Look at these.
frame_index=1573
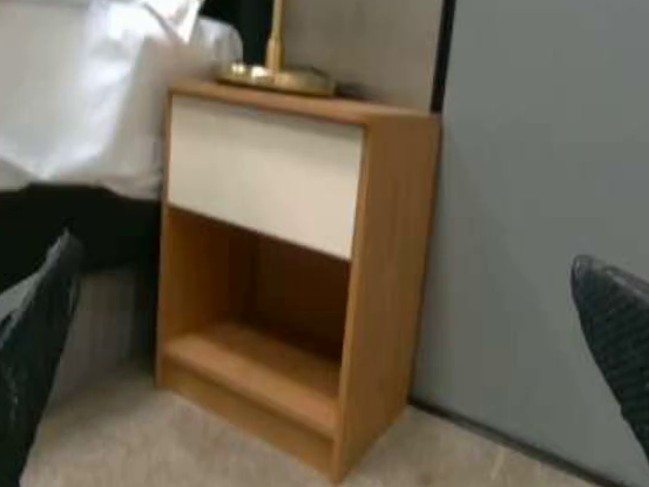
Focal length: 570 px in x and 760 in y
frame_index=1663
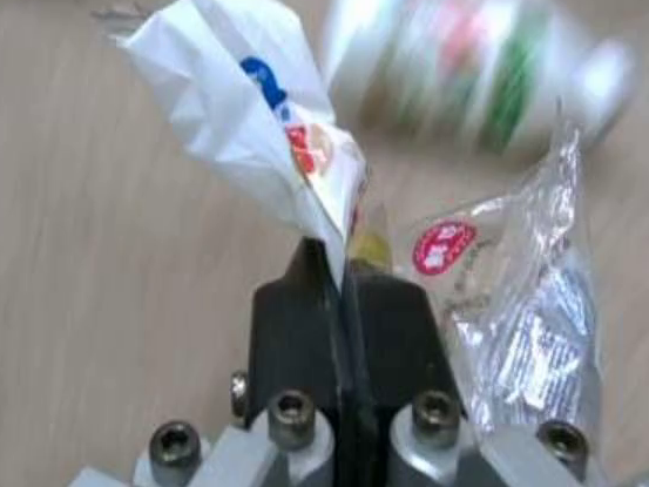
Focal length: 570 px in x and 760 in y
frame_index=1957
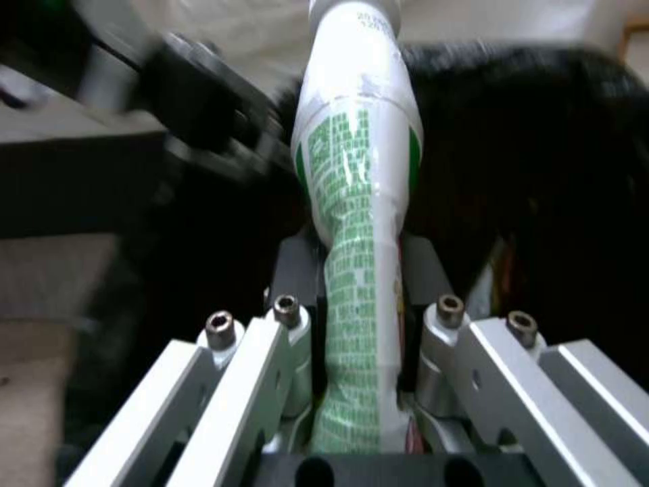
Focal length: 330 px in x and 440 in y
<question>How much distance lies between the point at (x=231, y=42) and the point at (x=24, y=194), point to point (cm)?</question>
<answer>That's roughly 37.0 cm.</answer>
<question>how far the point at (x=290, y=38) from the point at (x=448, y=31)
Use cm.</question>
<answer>Estimated: 25.5 cm.</answer>
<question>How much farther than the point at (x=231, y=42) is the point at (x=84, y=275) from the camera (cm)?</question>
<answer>Estimated 14.5 cm.</answer>
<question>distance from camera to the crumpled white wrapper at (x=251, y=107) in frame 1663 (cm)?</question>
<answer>About 13.1 cm.</answer>
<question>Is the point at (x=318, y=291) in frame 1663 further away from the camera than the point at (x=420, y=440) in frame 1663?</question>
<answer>Yes.</answer>
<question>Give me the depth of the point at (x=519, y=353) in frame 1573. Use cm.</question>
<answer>Depth: 102.0 cm.</answer>
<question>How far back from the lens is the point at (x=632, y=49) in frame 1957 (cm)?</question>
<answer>I'd say 56.4 cm.</answer>
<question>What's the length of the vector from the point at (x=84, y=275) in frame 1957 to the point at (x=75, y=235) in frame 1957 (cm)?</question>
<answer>Best guess: 7.1 cm.</answer>
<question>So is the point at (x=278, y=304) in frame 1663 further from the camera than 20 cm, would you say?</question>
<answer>No.</answer>
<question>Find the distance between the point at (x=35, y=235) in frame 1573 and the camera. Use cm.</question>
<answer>Maybe 82.4 cm.</answer>
